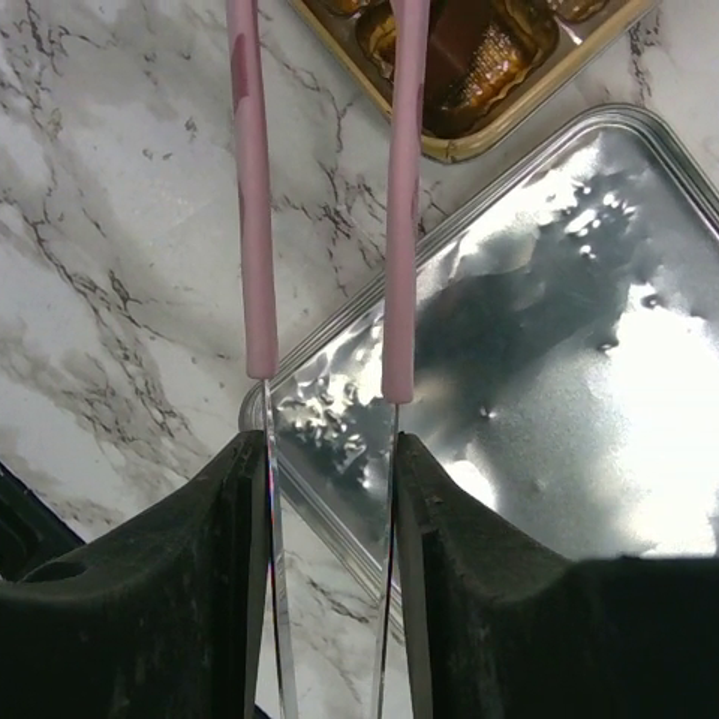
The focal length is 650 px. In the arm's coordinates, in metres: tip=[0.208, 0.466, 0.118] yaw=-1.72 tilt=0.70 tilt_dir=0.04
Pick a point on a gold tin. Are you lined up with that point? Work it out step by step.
Gold tin: pixel (539, 48)
Spot straight below the gripper: (385, 365)
Gap right in the image ≈ 0.049 m
Gap up in the image ≈ 0.099 m
Image right, in the arm's axes = (cos(yaw), sin(yaw)) = (cos(-1.72), sin(-1.72)) = (-0.149, -0.989)
Image up, in the arm's axes = (-sin(yaw), cos(yaw)) = (0.989, -0.149)
Move = gap right · image right + gap up · image up = 0.049 · (-0.149, -0.989) + 0.099 · (0.989, -0.149) = (0.091, -0.063) m
Goal = tip + move = (0.208, 0.466) + (0.091, -0.063) = (0.299, 0.403) m
Distance to move = √(0.091² + (-0.063)²) = 0.111 m
Lined up (within 0.02 m)? 0.111 ≥ 0.02, so no
